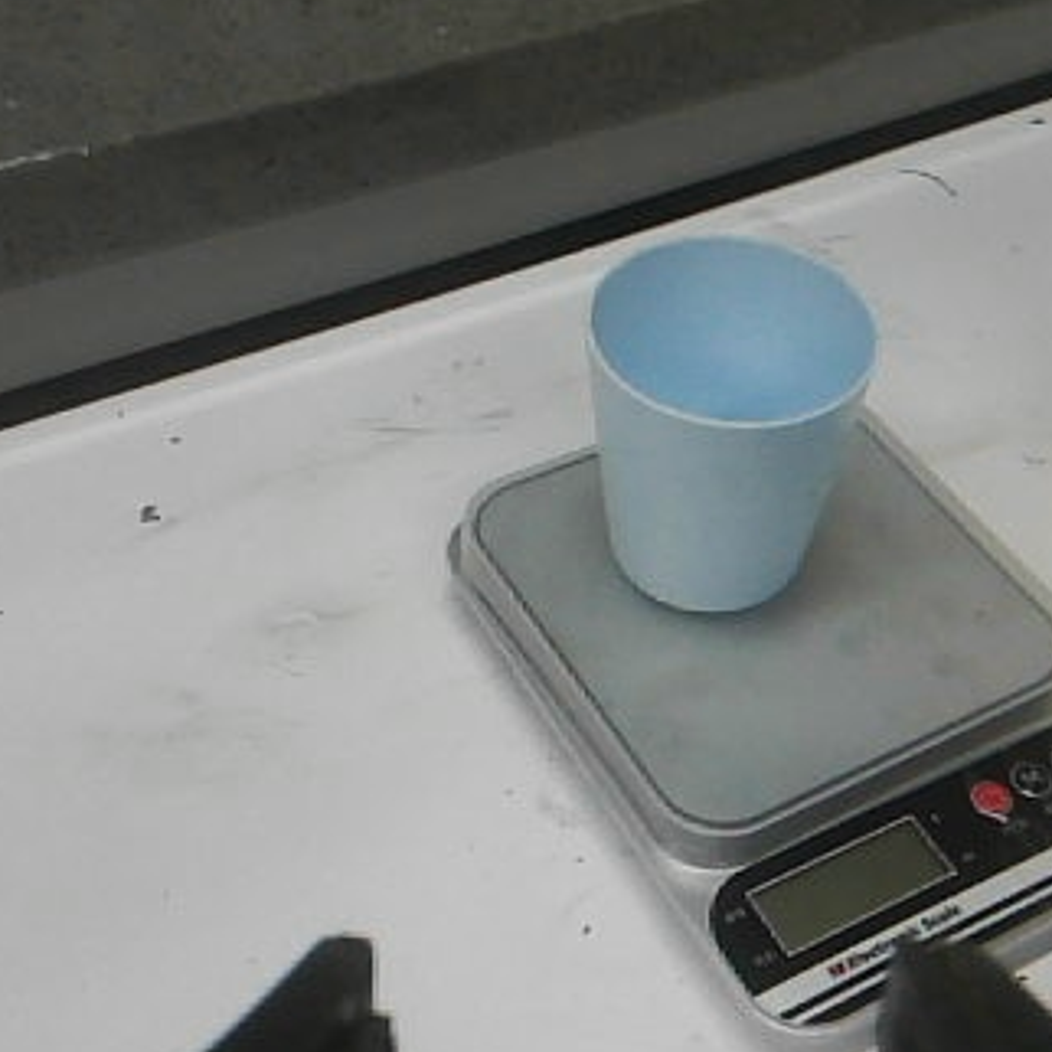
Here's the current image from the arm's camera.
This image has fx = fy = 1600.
(1) Suppose the photo fades out column by column, beginning on the right. Is the pale blue cup gone before the middle of the picture?
Solution: yes
(2) Which side of the image centre has room free of the pale blue cup, right or left?
Solution: left
